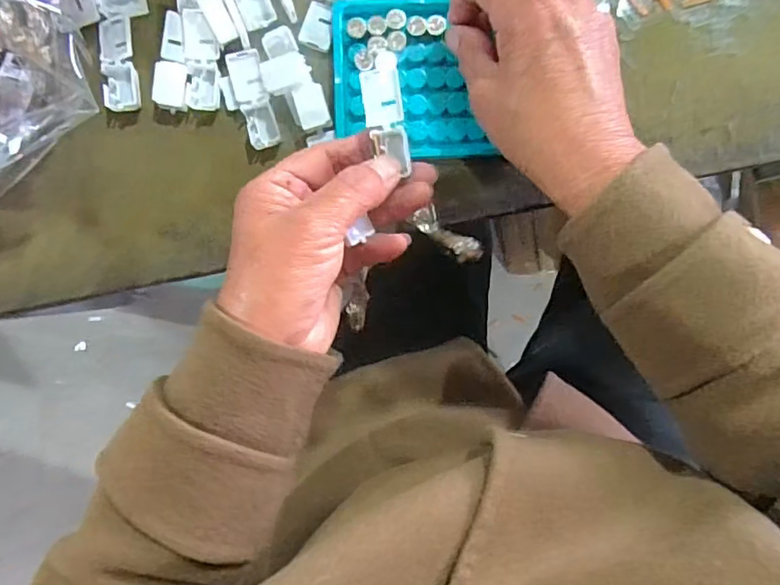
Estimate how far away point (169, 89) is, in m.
0.312
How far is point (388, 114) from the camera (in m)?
0.269
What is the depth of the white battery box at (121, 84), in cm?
31.7
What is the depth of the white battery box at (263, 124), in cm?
32.2
